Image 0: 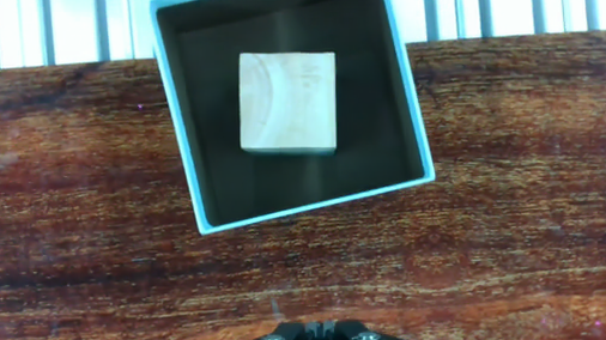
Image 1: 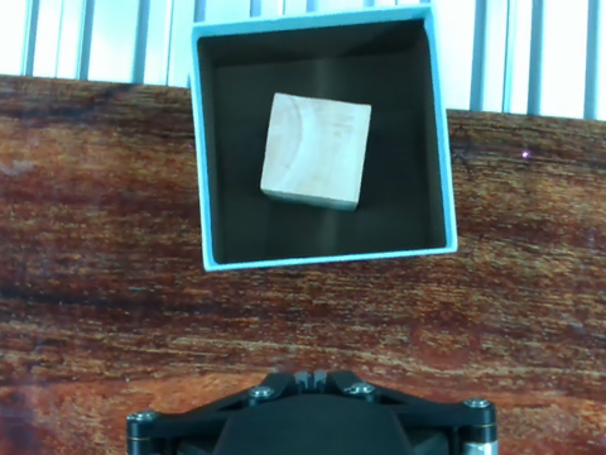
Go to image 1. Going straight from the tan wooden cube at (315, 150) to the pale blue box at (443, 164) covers 3.0 inches.
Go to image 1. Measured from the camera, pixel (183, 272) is 15.9 inches away.
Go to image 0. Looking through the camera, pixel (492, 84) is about 15.8 inches away.
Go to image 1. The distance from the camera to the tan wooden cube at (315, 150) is 13.5 inches.
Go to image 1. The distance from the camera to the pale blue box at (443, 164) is 13.4 inches.
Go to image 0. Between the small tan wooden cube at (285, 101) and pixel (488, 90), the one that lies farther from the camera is pixel (488, 90).
